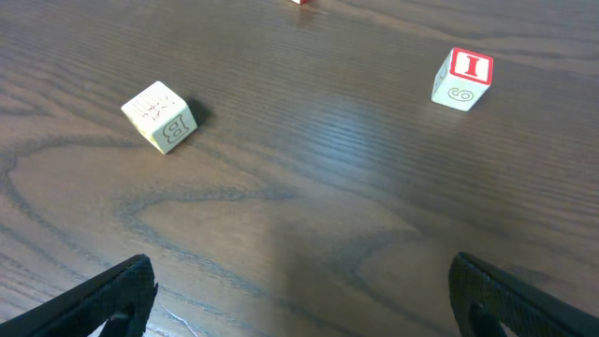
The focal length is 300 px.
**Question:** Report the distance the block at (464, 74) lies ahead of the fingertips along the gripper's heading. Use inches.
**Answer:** Measured along the approach axis, the fingertips are short of the block at (464, 74) by 5.8 inches.

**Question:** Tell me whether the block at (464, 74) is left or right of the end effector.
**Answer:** Relative to my fingers, the block at (464, 74) is on my right.

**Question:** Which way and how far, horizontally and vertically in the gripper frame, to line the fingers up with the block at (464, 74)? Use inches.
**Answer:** In the gripper's frame, pointing the fingers straight at the block at (464, 74) calls for a shift of 4.6 inches right and 1.7 inches up.

